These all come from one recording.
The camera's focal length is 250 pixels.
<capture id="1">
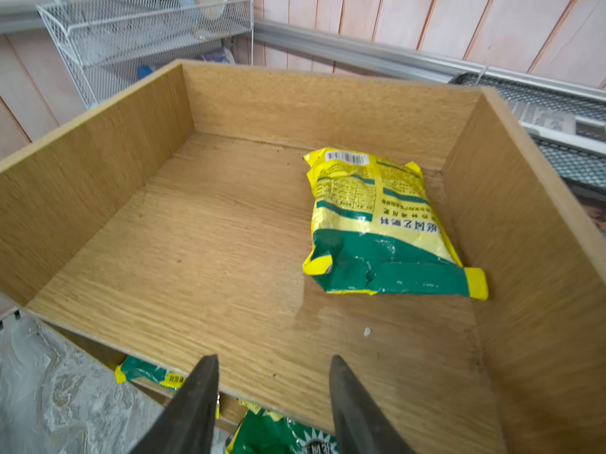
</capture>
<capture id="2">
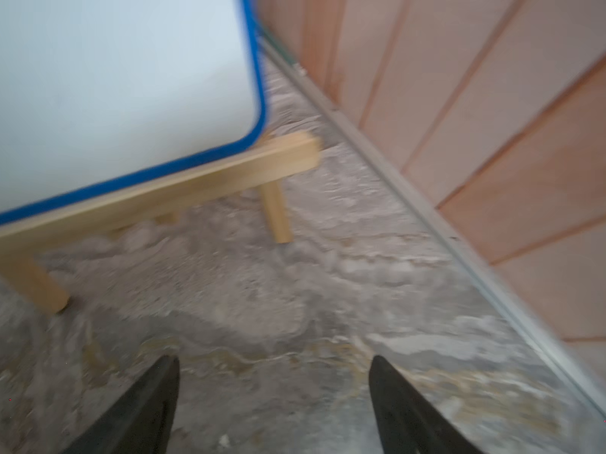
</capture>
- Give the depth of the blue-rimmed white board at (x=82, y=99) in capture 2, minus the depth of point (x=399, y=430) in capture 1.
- 1.3 inches
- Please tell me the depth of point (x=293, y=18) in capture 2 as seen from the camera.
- 12.6 inches
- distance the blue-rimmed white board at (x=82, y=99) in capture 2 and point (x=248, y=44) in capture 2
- 2.9 inches
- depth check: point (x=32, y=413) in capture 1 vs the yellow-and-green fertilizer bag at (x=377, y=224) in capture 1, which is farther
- Point (x=32, y=413) in capture 1
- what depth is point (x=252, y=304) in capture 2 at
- 7.6 inches
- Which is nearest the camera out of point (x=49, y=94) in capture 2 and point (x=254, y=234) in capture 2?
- Point (x=49, y=94) in capture 2
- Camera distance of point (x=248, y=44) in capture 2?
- 4.3 inches
